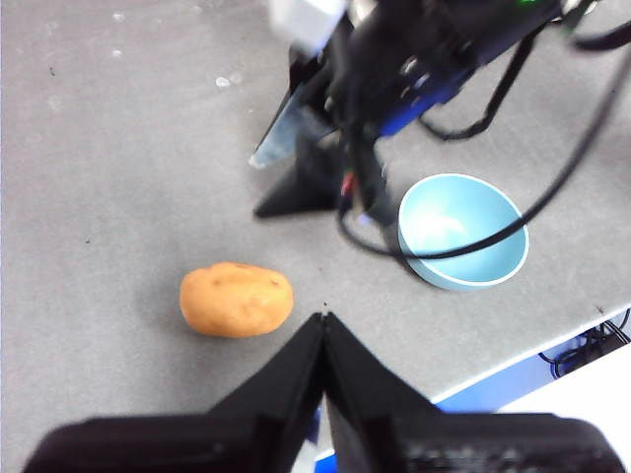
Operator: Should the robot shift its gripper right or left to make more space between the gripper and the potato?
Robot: right
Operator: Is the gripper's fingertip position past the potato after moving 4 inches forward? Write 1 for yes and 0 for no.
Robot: 0
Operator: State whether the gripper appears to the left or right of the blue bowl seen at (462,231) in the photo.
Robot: left
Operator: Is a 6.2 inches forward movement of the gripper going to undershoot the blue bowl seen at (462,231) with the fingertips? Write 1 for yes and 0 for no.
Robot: 1
